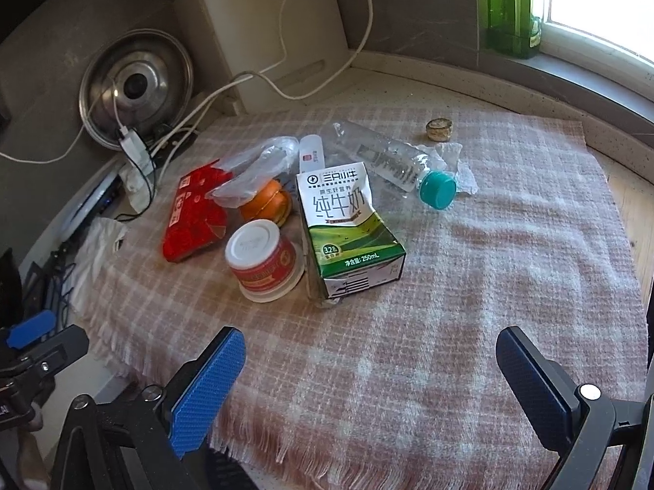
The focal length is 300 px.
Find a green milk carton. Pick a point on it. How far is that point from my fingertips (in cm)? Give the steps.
Where the fingertips would meet: pixel (374, 325), depth ≈ 12.9 cm
Green milk carton: pixel (346, 230), depth ≈ 22.5 cm
Forward = object depth - fingertip depth = 22.5 - 12.9 = 9.6 cm
Right of the fingertips ≈ -2.1 cm
Down from the fingertips ≈ -4.6 cm
Distance = sqrt(forward^2 + right^2 + down^2) = sqrt(9.6^2 + (-2.1)^2 + (-4.6)^2) = 10.9 cm
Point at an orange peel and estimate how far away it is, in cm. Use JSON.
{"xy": [266, 206], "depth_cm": 28.9}
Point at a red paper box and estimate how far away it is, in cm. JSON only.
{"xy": [195, 218], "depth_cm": 28.6}
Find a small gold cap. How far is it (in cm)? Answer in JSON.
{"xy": [439, 129], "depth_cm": 35.6}
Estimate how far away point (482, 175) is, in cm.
30.6
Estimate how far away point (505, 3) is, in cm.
33.6
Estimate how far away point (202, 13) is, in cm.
35.3
